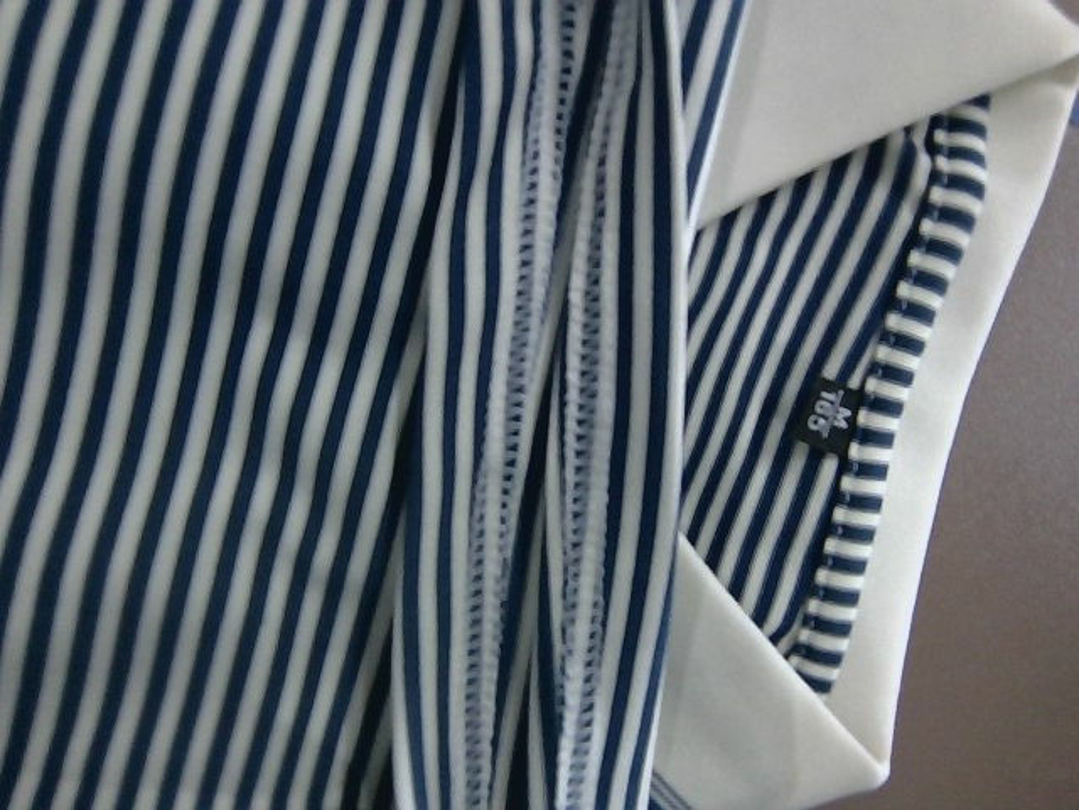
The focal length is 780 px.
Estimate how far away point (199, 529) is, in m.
0.125
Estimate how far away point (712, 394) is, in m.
0.152
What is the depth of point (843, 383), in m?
0.156
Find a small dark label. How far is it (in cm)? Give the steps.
Location: (826, 421)
Opposite edges: (816, 446), (838, 384)
Size in the image = √((838 - 816)² + (446 - 384)²) = 66 px
Real size ≈ 1.3 cm
Distance = focal length · real size / size in the image = 780 · 1.3 / 66 = 15.4 cm
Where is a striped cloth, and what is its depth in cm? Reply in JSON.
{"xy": [388, 353], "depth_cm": 13.1}
